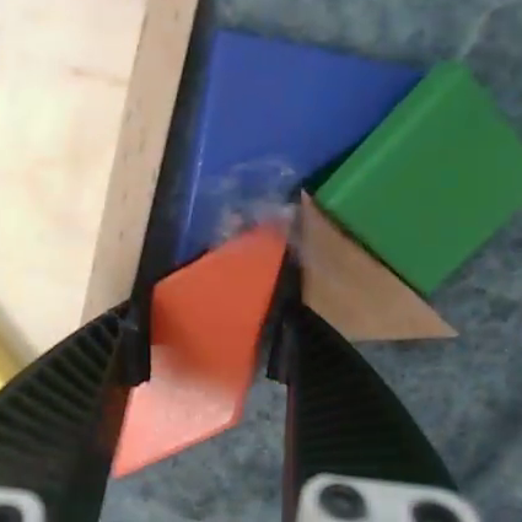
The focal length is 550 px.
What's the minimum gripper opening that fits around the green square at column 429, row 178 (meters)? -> About 0.036m across.
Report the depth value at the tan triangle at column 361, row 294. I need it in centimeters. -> 11.9cm from the camera.
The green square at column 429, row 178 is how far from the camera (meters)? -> Looks like 0.109m.
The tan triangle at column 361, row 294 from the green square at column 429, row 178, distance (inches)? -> Roughly 1.1in in a straight line.
